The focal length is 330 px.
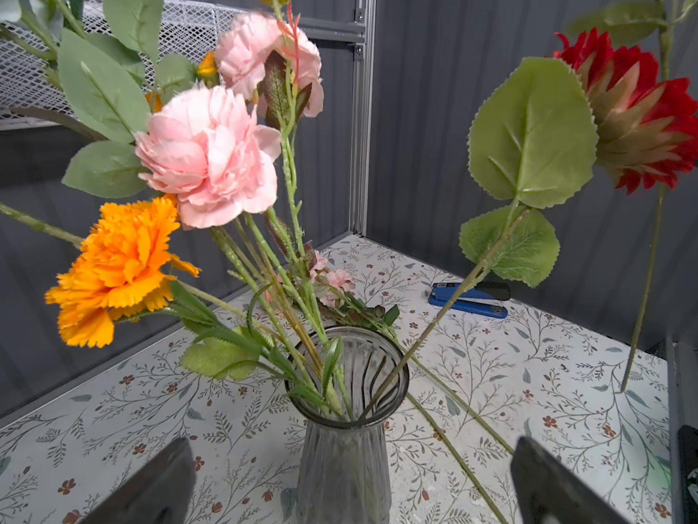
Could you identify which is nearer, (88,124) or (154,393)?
(88,124)

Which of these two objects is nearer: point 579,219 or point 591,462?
point 591,462

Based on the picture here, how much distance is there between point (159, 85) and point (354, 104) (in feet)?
2.232

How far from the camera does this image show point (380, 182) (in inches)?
35.24

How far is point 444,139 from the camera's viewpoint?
73.8 centimetres

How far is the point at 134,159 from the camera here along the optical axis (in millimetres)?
186

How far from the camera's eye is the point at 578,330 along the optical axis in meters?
0.612

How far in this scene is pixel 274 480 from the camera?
15.26 inches

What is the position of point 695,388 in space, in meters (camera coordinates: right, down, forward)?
(0.550, 0.188, 0.507)

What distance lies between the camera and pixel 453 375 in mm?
522

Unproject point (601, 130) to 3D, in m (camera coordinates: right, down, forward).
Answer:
(0.143, -0.070, 0.184)

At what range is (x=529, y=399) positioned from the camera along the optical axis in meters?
0.487

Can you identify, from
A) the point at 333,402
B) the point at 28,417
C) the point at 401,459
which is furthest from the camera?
the point at 28,417

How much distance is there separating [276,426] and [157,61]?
1.339ft

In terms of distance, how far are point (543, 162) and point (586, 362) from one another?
1.658 ft

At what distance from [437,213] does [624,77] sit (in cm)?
65.5

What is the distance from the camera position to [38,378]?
1.602 ft

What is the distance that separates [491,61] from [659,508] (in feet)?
2.232

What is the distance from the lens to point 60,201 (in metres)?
0.443

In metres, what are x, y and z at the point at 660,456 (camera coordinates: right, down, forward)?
(0.408, 0.238, 0.418)

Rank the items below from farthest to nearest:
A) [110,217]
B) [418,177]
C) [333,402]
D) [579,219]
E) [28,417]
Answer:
[418,177] > [579,219] > [28,417] > [333,402] > [110,217]

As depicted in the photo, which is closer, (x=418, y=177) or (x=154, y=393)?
(x=154, y=393)

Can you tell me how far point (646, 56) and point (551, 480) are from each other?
19.6 centimetres
